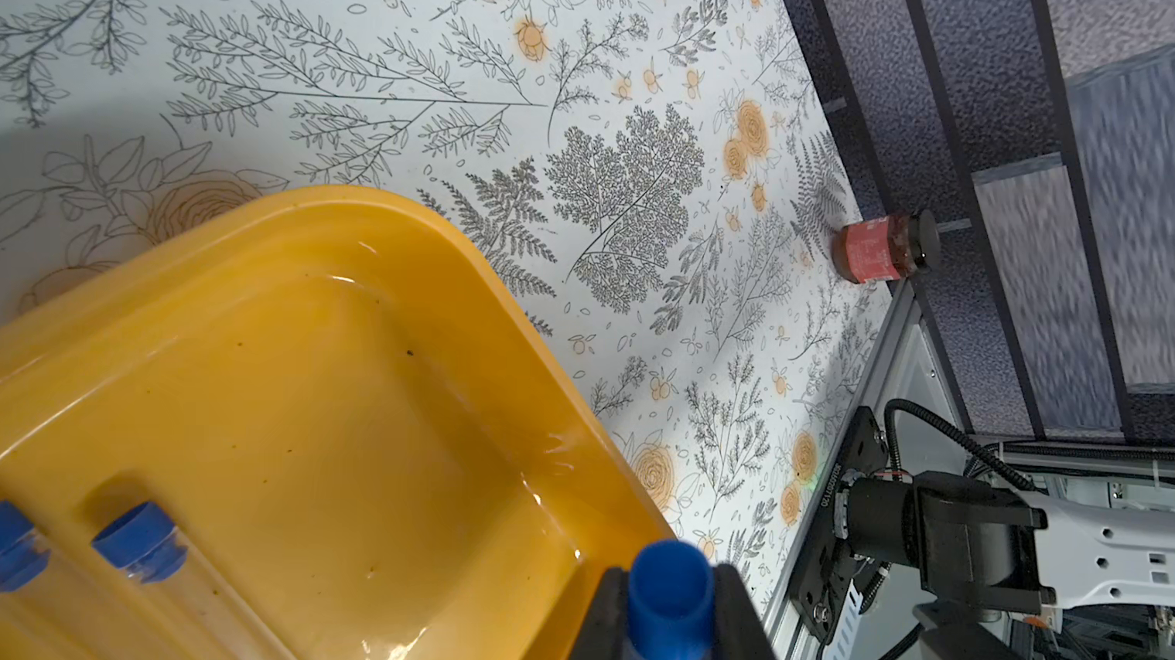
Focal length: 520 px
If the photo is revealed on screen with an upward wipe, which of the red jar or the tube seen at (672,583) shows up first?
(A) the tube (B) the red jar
A

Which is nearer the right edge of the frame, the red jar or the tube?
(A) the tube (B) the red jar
B

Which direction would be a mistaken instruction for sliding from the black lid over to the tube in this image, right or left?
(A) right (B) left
A

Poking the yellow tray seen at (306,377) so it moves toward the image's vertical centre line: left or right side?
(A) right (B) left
B

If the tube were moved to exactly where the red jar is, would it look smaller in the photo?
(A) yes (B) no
A

